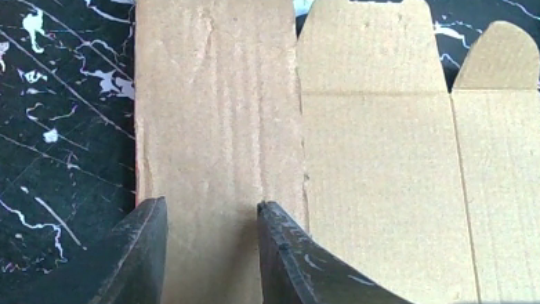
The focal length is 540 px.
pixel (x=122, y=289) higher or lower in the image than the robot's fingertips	lower
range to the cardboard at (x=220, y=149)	6.2 in
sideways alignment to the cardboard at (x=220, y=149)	right: 0.1 in
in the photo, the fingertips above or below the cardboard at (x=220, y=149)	below
